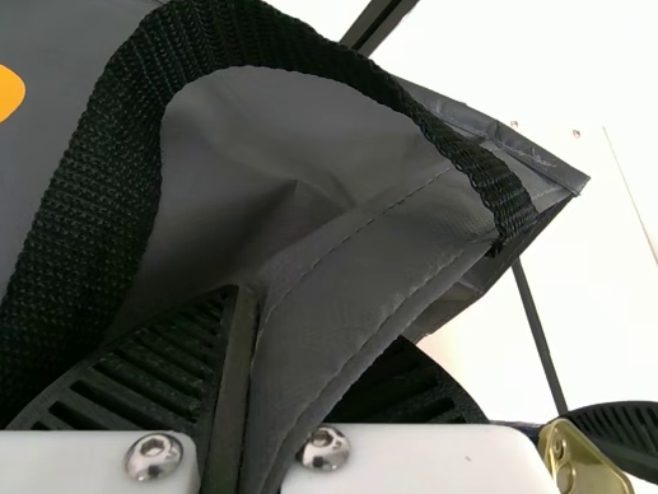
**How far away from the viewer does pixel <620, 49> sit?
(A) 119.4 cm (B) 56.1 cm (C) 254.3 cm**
(B) 56.1 cm

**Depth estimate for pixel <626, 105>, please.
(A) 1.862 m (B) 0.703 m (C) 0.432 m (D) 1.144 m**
(B) 0.703 m

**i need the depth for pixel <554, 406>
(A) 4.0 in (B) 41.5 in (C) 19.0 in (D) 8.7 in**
(C) 19.0 in

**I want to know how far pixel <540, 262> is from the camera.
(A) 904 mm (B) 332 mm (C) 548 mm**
(C) 548 mm

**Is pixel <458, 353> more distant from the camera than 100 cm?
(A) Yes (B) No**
(B) No

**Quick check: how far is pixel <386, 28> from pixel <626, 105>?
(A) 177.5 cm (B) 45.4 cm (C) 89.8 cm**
(B) 45.4 cm

